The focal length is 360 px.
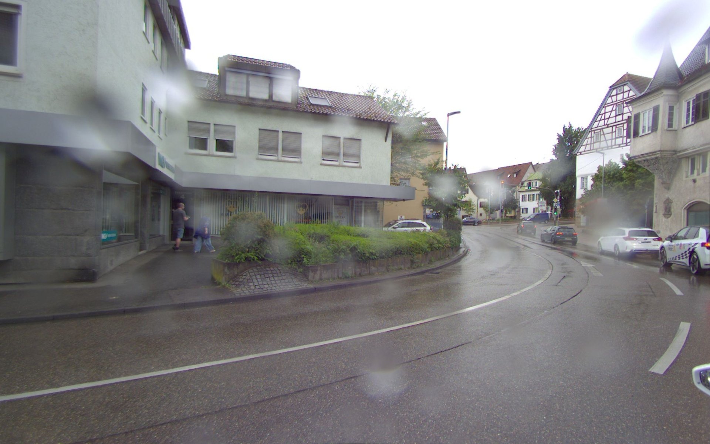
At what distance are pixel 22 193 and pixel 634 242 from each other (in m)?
22.7

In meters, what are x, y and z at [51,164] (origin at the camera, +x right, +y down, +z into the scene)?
(-6.83, -1.29, 8.12)

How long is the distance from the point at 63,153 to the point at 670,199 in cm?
2898

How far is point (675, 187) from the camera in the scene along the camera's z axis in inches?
850

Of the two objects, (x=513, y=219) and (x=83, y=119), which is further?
(x=513, y=219)

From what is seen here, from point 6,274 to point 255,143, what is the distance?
11728 mm

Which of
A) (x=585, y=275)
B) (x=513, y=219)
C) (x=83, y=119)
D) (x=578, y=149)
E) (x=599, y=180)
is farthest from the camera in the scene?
(x=513, y=219)

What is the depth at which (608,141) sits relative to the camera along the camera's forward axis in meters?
48.4

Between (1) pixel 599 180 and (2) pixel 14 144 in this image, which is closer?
(2) pixel 14 144

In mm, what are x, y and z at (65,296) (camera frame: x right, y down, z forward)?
(-5690, 1335, 7080)

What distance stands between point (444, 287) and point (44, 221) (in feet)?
46.8

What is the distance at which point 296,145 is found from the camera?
62.0ft

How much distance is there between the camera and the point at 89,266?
8.32m

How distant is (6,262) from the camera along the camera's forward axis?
790 cm

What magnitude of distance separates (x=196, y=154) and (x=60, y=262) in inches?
396

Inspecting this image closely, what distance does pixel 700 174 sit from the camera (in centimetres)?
1965

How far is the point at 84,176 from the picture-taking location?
8.34 meters

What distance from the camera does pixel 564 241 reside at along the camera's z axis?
95.1ft

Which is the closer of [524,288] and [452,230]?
[524,288]

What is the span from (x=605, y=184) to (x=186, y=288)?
45.6m

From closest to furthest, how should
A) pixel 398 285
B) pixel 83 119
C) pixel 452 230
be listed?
pixel 83 119
pixel 398 285
pixel 452 230

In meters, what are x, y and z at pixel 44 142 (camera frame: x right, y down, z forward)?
(-6.57, -1.66, 7.64)

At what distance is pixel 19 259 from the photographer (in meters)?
8.01
